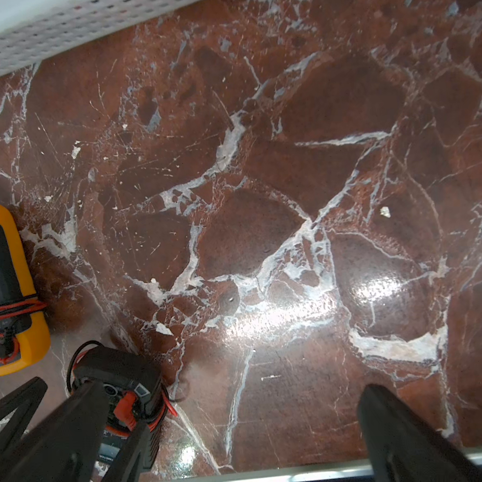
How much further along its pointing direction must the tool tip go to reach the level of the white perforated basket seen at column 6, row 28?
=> Estimated 2.8 in.
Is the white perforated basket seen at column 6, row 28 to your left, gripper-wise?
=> Yes.
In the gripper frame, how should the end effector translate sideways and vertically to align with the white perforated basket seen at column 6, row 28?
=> The gripper should go 3.6 in to the left and 4.3 in up.
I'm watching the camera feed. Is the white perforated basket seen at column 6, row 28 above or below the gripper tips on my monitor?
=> The white perforated basket seen at column 6, row 28 appears above the gripper tips in the image.
